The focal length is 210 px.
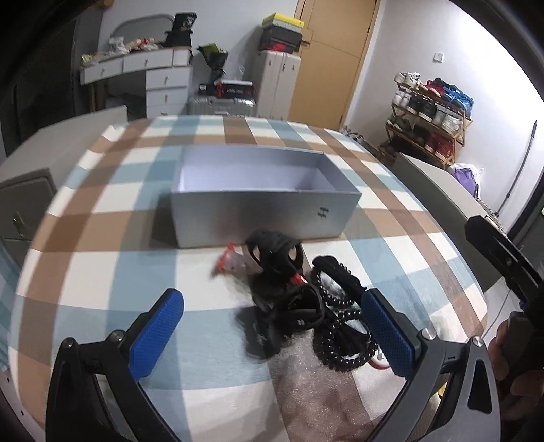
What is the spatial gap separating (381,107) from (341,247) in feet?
7.249

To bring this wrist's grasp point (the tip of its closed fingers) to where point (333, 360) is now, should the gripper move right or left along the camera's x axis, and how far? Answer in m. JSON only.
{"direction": "right", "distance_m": 0.046}

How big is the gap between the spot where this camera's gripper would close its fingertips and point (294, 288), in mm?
20

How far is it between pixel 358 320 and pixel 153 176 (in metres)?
0.314

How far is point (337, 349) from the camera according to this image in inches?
5.57

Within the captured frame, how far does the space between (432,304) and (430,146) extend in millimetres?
1424

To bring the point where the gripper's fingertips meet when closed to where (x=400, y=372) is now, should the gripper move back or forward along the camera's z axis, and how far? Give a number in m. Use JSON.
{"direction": "back", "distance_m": 0.074}

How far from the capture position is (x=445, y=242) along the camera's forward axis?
297 millimetres

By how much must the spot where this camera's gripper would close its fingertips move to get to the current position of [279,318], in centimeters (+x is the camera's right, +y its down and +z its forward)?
(0.5, 2.4, 0.3)

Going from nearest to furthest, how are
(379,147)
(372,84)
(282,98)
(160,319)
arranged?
(160,319), (282,98), (379,147), (372,84)

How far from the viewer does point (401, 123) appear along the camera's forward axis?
4.143 ft

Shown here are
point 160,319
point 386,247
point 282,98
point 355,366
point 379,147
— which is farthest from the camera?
point 379,147

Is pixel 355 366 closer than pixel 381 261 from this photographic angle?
Yes

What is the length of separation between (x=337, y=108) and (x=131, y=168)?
96.13 inches

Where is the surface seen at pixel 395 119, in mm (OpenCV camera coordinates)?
(991, -906, 1292)

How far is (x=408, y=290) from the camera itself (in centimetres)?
20.3

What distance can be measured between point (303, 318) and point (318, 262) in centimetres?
5.9

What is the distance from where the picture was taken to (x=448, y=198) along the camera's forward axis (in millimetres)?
345

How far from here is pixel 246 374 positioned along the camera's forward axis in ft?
0.401

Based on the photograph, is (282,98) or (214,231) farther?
(282,98)

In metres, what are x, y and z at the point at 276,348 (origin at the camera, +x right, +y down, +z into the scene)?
(0.003, 0.084, 0.136)

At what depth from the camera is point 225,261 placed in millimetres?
173

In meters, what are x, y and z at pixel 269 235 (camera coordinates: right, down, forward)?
(-0.002, 0.002, 0.162)

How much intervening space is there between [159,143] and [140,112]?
5.058 ft

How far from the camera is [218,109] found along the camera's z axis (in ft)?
3.910

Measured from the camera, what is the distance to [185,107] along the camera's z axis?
4.260 feet

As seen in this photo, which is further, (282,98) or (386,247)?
(282,98)
